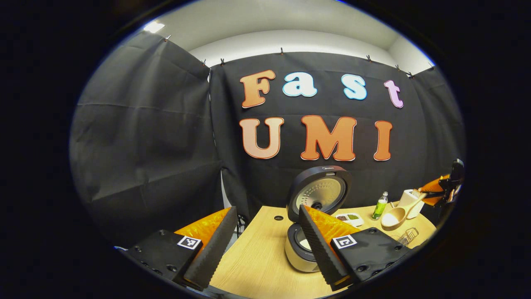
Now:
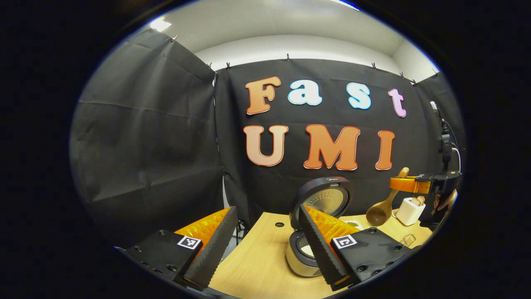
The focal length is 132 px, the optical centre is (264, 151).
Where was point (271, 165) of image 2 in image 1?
[268, 157]
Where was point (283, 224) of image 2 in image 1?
[282, 217]
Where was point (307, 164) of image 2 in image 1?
[304, 155]
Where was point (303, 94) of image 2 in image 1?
[297, 86]
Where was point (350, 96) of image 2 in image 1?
[345, 87]
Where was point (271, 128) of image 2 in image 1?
[267, 121]
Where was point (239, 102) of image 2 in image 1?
[234, 96]
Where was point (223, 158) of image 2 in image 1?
[221, 152]
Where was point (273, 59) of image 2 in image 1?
[267, 53]
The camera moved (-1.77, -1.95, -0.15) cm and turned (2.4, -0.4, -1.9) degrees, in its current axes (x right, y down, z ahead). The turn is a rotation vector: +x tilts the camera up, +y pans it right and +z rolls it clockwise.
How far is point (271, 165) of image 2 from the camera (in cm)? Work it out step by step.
Match in image 1: (268, 157)
Lens distortion: small
With the camera's turn undone = (268, 157) rotated by (-2.4, 0.4, 1.9) degrees = (269, 163)
Parallax in x = 269 − 271 = -2 px, too small to triangulate
Depth ≈ 92.3 cm
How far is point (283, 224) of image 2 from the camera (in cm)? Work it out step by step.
Match in image 1: (282, 217)
Lens distortion: too large to triangulate
Depth ≈ 72.2 cm
